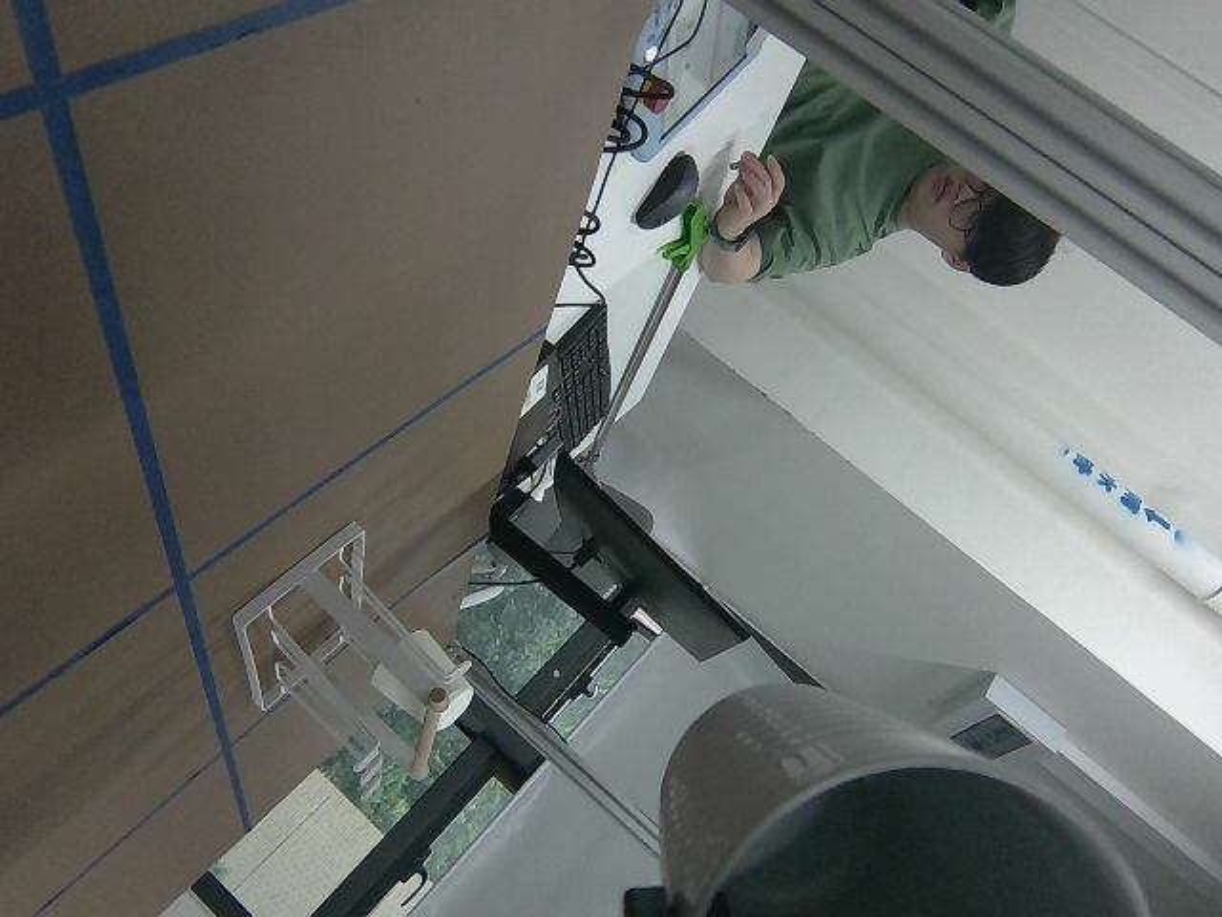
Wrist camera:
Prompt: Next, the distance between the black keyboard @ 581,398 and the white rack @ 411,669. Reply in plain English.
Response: About 77.6 cm.

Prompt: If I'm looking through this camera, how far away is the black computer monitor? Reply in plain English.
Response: That's 132.0 cm.

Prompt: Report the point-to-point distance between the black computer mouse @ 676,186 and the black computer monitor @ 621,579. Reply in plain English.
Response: Close to 56.4 cm.

